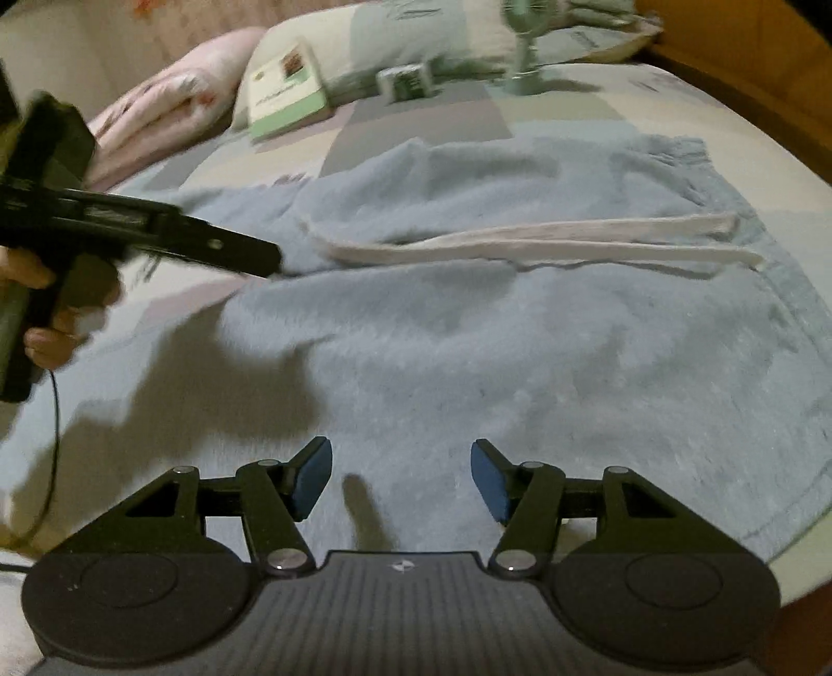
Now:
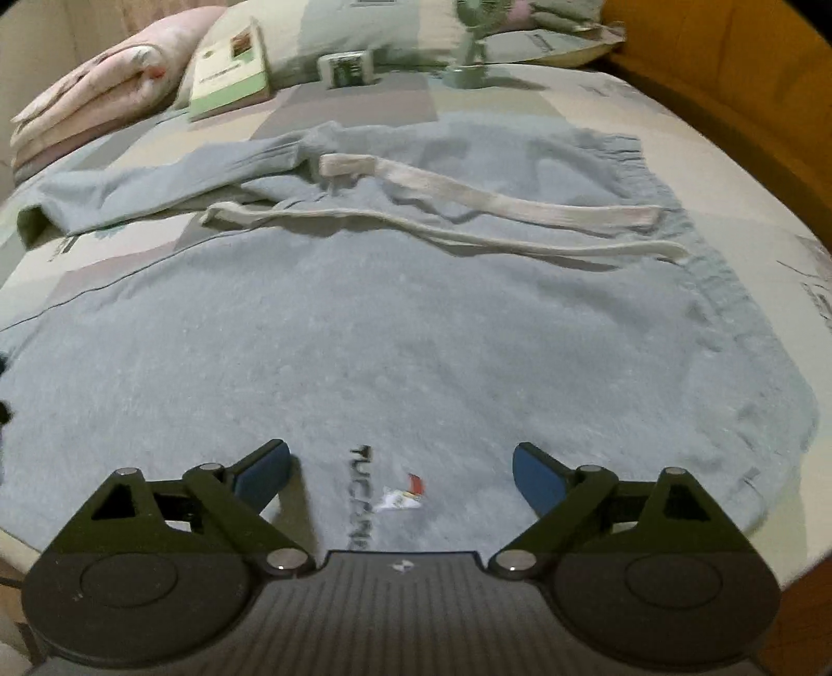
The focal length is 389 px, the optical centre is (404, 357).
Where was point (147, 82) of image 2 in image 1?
[198, 107]
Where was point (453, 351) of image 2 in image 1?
[576, 366]
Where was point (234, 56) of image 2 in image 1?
[288, 76]
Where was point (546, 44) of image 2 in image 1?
[589, 41]
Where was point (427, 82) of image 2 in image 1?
[486, 91]
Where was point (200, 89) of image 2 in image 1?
[258, 111]
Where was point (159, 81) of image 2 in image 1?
[211, 105]
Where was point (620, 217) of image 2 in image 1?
[699, 225]
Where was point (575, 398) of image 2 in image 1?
[683, 402]
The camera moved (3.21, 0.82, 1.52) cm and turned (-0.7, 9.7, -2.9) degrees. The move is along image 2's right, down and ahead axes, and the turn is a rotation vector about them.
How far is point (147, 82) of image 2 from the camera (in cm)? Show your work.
Same point in image 1: (198, 107)
Lens distortion: too large to triangulate
Depth ≈ 63.4 cm
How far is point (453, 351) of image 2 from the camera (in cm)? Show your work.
Same point in image 1: (576, 366)
Lens distortion: too large to triangulate
Depth ≈ 18.1 cm
